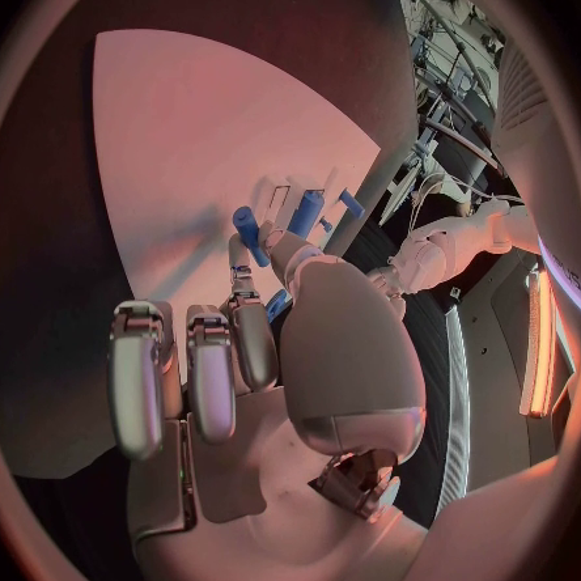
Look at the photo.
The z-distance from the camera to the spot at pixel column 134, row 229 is three inches.
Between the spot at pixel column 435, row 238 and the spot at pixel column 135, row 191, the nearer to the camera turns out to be the spot at pixel column 135, row 191.
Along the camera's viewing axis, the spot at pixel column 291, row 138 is five inches out.
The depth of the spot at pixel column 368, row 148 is nine inches.
